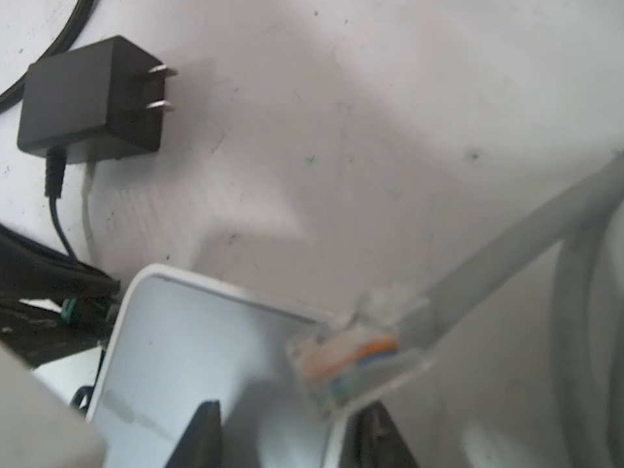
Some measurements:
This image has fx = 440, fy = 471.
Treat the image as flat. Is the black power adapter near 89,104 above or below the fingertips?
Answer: In the image, the black power adapter near 89,104 is above the fingertips.
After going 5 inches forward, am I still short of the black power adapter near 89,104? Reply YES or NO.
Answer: NO
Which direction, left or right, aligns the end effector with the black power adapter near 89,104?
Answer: Looks like left.
